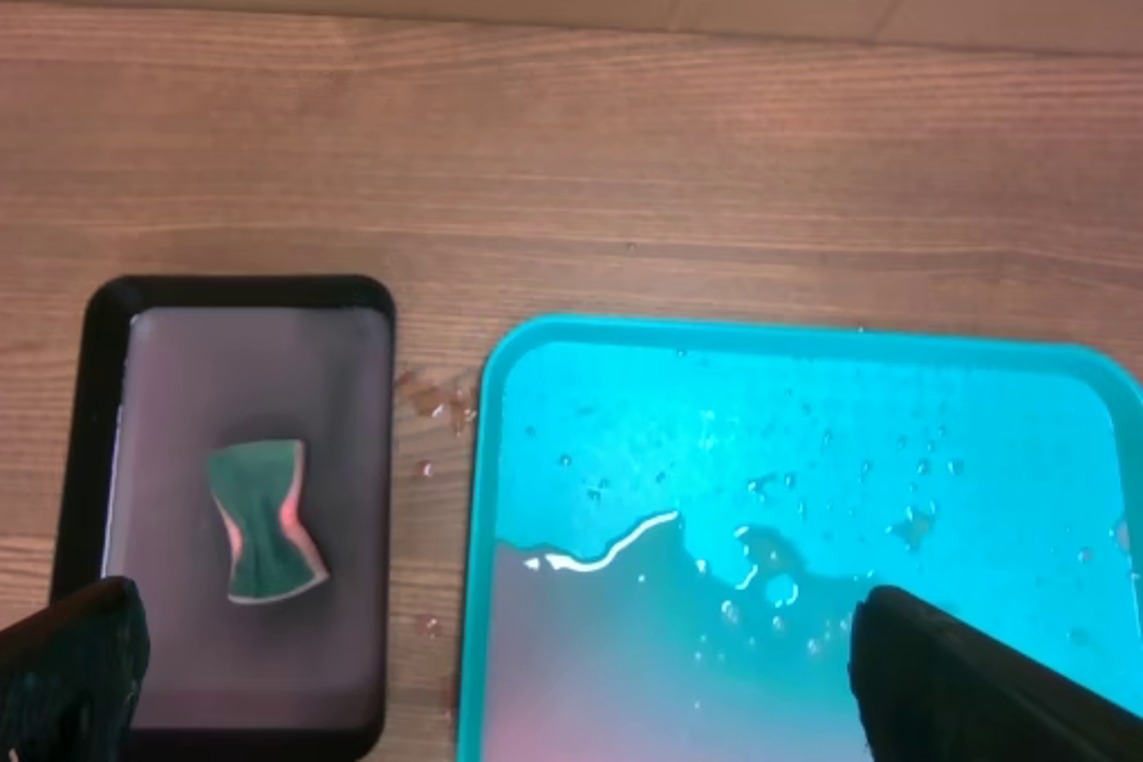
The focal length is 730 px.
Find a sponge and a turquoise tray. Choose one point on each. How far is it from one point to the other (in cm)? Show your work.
Sponge: at (256, 469), depth ≈ 41.9 cm
Turquoise tray: at (738, 471), depth ≈ 44.8 cm
Gap across the image ≈ 28.7 cm
Depth gap = 44.8 − 41.9 = 2.9 cm
Straight-line distance = √(gap across the image² + depth gap²) = √(28.7² + 2.9²) = 28.8 cm
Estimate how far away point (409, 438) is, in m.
0.46
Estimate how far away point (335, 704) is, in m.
0.42
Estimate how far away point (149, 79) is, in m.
0.51
